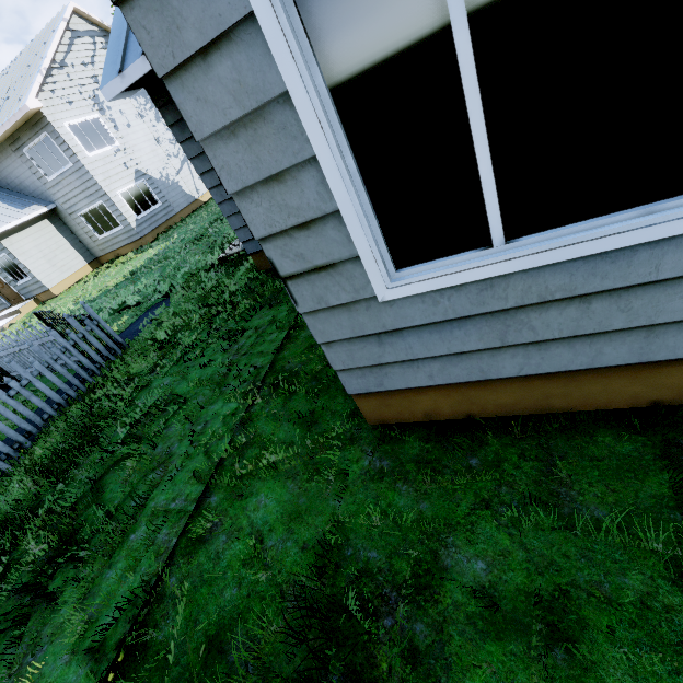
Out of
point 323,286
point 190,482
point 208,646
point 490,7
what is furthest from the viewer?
point 190,482

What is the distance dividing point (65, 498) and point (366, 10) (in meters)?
4.83

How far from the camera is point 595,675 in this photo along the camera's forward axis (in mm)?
1405

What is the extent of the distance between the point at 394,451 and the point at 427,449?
24cm

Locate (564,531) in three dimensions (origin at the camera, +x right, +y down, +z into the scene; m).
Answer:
(1.13, 0.97, 1.79)

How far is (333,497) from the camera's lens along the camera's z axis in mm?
2483

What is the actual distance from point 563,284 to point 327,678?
2.22 m

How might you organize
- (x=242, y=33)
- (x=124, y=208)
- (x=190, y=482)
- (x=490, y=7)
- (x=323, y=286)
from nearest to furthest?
(x=490, y=7) → (x=242, y=33) → (x=323, y=286) → (x=190, y=482) → (x=124, y=208)

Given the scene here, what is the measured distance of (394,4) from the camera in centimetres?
118

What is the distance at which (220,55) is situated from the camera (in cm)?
134

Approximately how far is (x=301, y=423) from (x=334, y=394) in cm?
40

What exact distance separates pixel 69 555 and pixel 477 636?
347 cm

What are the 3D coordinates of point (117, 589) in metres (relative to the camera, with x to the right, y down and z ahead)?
(-1.67, 1.85, 2.62)

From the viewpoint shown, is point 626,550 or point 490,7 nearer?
point 490,7

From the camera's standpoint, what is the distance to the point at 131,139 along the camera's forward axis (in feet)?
57.1

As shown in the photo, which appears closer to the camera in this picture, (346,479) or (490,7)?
(490,7)

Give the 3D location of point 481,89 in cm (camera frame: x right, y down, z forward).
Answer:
(51, -92, 127)

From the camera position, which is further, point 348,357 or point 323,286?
point 348,357

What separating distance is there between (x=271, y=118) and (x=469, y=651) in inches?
98.4

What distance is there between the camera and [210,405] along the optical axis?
13.2 ft

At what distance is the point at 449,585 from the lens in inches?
71.8

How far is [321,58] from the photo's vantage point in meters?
1.32

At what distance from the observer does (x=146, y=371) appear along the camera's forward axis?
5534 mm
